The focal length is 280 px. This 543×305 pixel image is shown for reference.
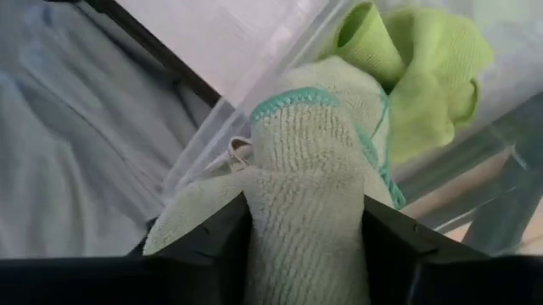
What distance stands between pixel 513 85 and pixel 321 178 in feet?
0.877

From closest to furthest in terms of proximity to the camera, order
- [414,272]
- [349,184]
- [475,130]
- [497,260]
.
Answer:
[497,260] → [414,272] → [349,184] → [475,130]

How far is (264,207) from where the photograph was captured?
0.083 metres

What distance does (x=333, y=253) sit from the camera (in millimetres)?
80

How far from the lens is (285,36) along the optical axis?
0.284 meters

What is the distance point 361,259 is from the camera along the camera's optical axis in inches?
3.28

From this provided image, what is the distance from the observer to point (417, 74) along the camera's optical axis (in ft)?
0.544

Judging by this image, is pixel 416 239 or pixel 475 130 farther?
pixel 475 130

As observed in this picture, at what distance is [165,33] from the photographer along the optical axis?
317 millimetres

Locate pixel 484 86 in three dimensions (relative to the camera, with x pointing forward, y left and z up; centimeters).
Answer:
(25.3, -19.3, 6.2)

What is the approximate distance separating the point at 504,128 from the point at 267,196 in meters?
0.284

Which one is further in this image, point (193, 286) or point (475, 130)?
point (475, 130)

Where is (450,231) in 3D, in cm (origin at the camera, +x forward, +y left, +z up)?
(29.3, -18.6, -8.3)

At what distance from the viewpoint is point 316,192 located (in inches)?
3.27

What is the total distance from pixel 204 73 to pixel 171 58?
0.043m

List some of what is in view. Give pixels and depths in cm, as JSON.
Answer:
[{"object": "light green towel", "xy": [310, 169], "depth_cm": 8.5}]

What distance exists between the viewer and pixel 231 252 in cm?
7.0

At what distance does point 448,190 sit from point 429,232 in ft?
0.858
